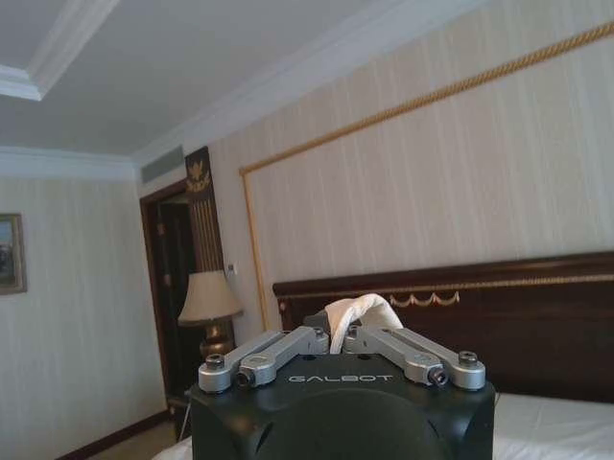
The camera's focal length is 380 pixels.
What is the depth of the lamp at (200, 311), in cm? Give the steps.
Physical span ≈ 31.9 cm
Edge pixels: (183, 307), (229, 318)
Span in the image = √((229 − 183)² + (318 − 307)²) = 47 px
Distance = focal length × physical span / span in the image = 380 × 31.9 / 47 = 257.9 cm
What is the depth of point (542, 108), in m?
1.486
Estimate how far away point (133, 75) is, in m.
2.148
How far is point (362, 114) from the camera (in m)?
2.002
